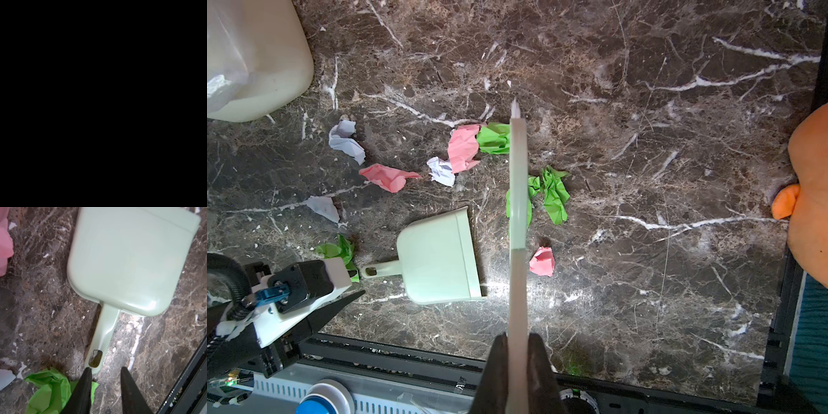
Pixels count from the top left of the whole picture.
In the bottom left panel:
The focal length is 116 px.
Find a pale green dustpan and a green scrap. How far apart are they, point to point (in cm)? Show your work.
Pale green dustpan: at (131, 260), depth ≈ 11.1 cm
Green scrap: at (50, 390), depth ≈ 11.5 cm
Difference across the image ≈ 14.3 cm
Depth difference = 11.5 - 11.1 = 0.4 cm
Total distance = sqrt(difference across the image^2 + depth difference^2) = sqrt(14.3^2 + 0.4^2) = 14.3 cm
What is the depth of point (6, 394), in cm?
13.3
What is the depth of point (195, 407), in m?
0.167
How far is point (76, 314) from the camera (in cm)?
13.3
